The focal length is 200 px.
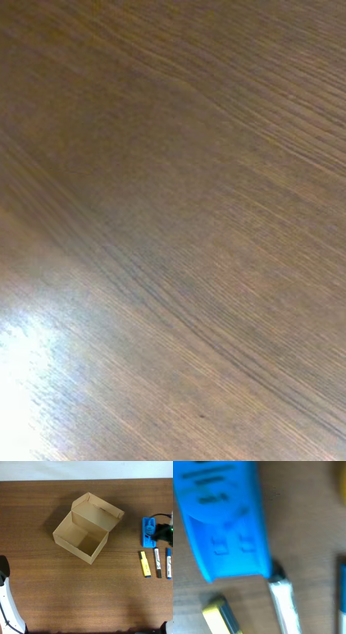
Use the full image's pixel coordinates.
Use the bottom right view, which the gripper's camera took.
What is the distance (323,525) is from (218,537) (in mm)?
78

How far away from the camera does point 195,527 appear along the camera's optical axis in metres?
0.144

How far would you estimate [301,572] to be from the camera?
0.162 m

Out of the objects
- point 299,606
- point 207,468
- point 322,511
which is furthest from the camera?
point 299,606

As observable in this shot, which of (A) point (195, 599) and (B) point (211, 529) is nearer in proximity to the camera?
(B) point (211, 529)

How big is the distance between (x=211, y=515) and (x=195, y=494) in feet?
0.054

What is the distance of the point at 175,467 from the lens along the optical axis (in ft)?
0.423

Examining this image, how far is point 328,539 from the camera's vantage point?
151 millimetres

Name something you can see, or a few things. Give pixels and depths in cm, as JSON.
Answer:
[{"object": "case", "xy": [219, 512], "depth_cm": 13.3}]

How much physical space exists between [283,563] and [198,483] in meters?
0.085

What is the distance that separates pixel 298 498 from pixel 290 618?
9.2cm

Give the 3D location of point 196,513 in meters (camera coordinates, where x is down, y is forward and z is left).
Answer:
(-0.022, 0.135, 0.041)

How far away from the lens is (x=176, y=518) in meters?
0.170

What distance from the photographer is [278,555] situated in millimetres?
161

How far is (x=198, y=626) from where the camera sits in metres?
0.197

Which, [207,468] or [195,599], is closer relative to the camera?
[207,468]

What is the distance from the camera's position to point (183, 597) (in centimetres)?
19.0

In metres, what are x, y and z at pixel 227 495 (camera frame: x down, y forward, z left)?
(-0.032, 0.128, 0.020)
